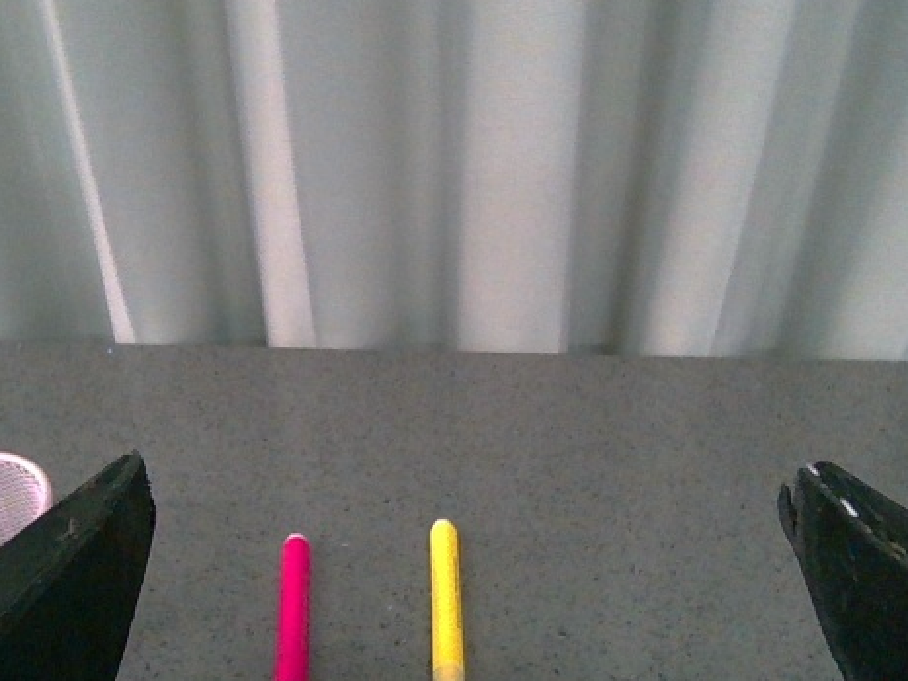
How far is the pink pen located at column 297, row 553 from where the picture was taken? No need to be exact. -> Approximately 448 mm.
Does the hand have to go higher or lower in its camera image to point at the pink pen located at column 297, row 553? -> Down.
In the left-right direction, how far is the pink pen located at column 297, row 553 from the fingers? No need to be exact. -> Left: 65 mm.
